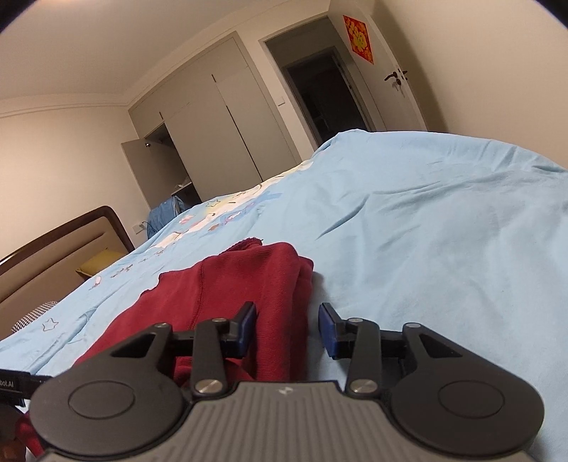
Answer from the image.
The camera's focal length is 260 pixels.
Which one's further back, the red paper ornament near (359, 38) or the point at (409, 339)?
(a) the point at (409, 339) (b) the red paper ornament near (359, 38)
(b)
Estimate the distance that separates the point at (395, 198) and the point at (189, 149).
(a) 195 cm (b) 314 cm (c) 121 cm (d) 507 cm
(b)
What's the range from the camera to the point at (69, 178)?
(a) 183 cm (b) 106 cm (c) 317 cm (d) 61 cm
(a)
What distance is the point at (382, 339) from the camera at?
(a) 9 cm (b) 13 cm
(a)
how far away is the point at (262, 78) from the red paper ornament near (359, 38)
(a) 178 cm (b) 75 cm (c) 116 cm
(c)
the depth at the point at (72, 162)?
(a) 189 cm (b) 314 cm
(a)
